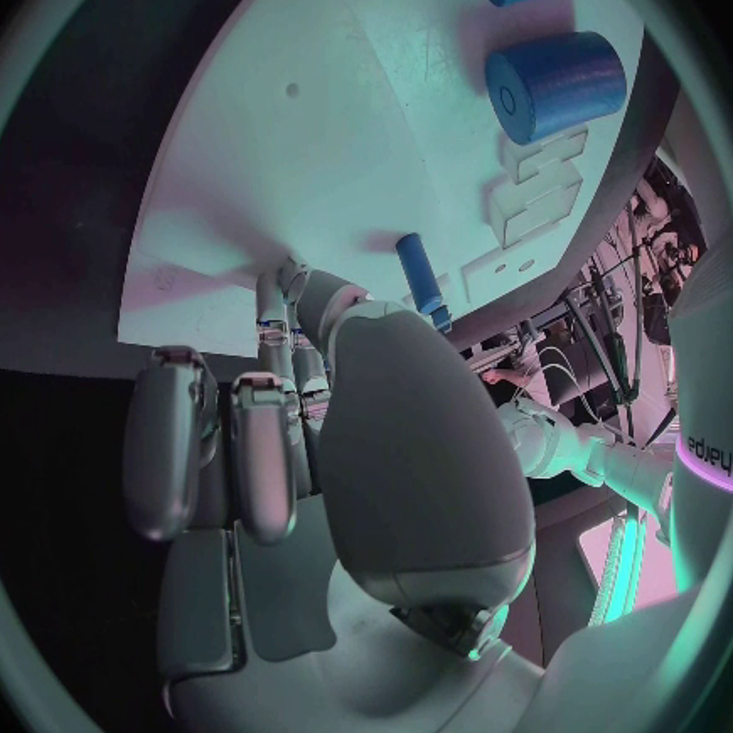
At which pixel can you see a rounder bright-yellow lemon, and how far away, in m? rounder bright-yellow lemon not visible
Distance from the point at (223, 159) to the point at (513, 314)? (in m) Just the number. 0.611
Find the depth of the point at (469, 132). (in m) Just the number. 0.083
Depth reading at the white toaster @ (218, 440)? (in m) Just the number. not in view
